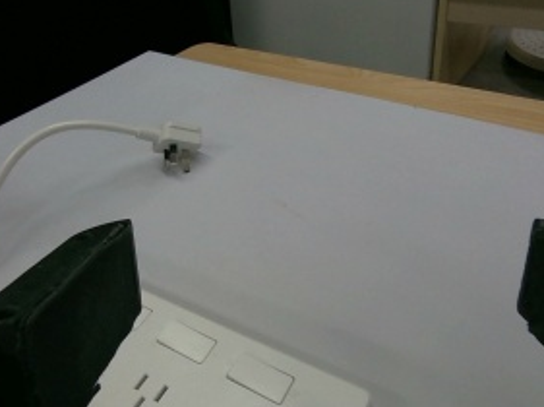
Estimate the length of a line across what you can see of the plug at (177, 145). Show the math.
Real size ≈ 3.4 cm
Opposite edges: (156, 141), (196, 150)
Size in pixels = √((196 - 156)² + (150 - 141)²) = 41 px
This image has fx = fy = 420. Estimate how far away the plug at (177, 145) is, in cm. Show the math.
Distance = focal length · real size / size in pixels = 420 · 3.4 / 41 = 34.8 cm
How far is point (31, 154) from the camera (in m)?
0.426
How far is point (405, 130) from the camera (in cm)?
37.2
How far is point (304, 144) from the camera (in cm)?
37.5
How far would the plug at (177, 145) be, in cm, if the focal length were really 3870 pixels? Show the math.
Distance = focal length · real size / size in pixels = 3870 · 3.4 / 41 = 320.9 cm
